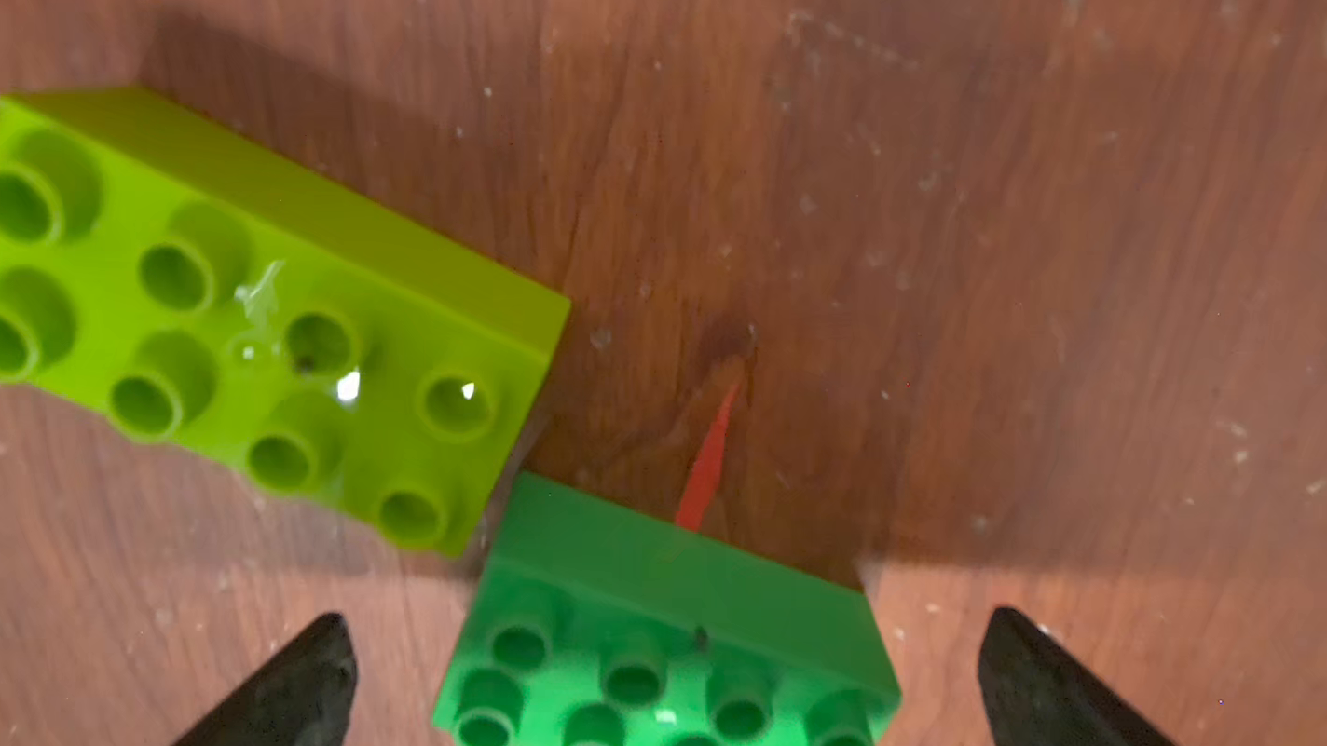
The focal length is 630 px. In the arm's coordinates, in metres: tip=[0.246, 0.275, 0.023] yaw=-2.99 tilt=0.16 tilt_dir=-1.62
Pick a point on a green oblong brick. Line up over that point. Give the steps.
Green oblong brick: pixel (670, 693)
Going straight down, the gripper lands at: (674, 648)
Offset right in the picture: about -0.001 m
Offset up in the picture: about 0.001 m
Picture right, in the arm's axes = (cos(yaw), sin(yaw)) = (cos(-2.99), sin(-2.99)) = (-0.989, -0.151)
Picture up, in the arm's axes = (-sin(yaw), cos(yaw)) = (0.151, -0.989)
Move = offset right * picture right + offset up * picture up = -0.001 * (-0.989, -0.151) + 0.001 * (0.151, -0.989) = (0.001, -0.001) m
Target = tip + move = (0.246, 0.275) + (0.001, -0.001) = (0.247, 0.274) m
Distance to move = sqrt(0.001^2 + (-0.001)^2) = 0.001 m
Already lined up (within 0.02 m)? 0.001 < 0.02, so yes
